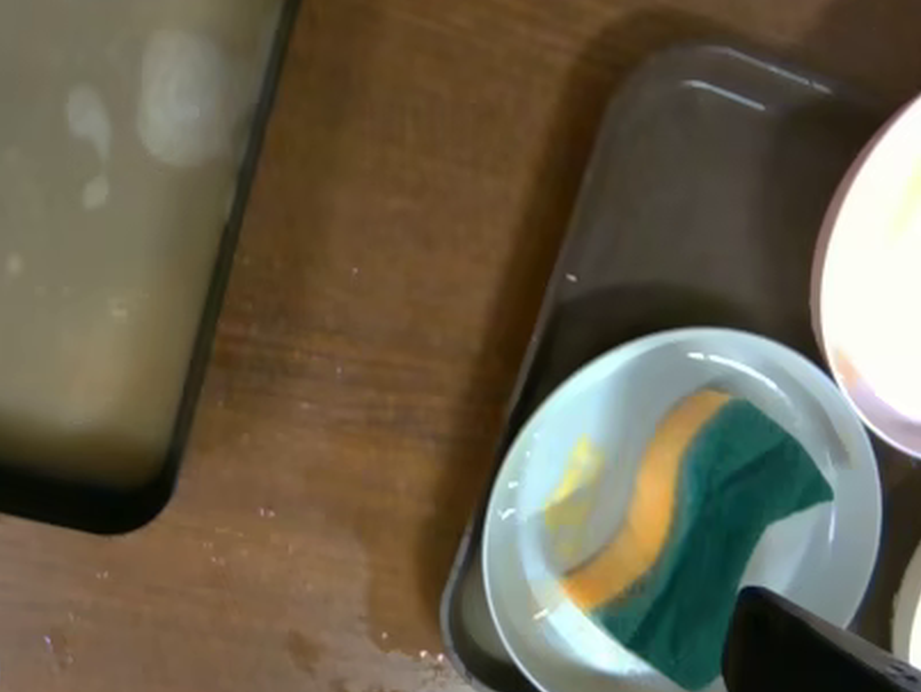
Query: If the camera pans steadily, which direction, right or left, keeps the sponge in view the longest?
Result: right
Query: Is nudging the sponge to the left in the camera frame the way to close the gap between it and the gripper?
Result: yes
